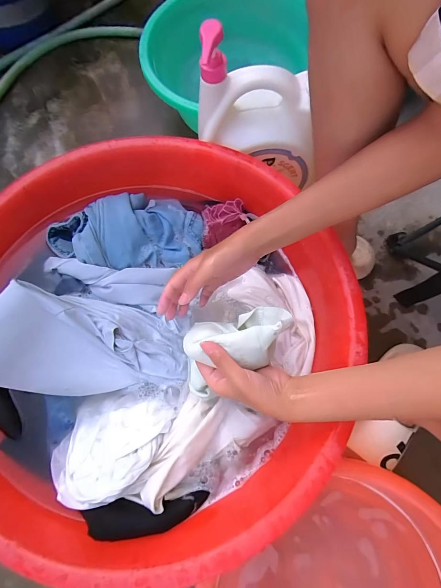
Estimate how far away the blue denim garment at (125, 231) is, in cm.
48.1
